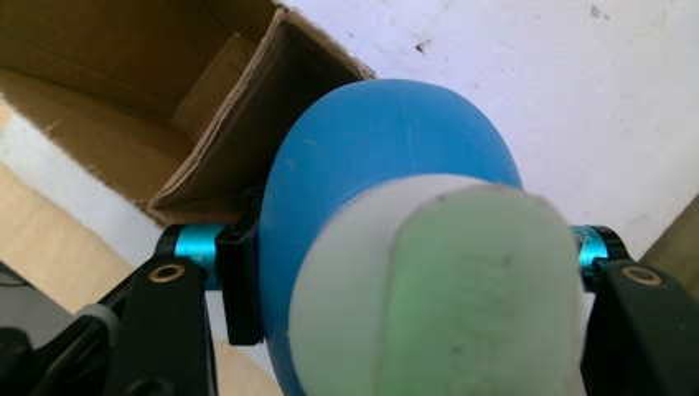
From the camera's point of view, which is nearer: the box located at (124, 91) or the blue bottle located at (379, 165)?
The blue bottle.

